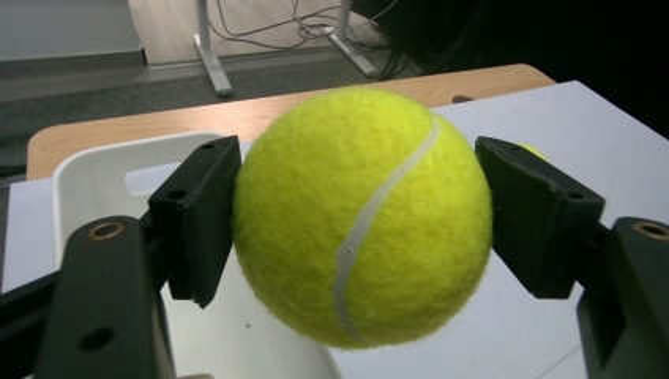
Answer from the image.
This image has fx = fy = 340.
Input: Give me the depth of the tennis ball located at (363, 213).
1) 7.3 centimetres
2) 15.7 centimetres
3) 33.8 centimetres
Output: 1
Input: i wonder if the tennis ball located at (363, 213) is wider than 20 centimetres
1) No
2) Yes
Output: 1
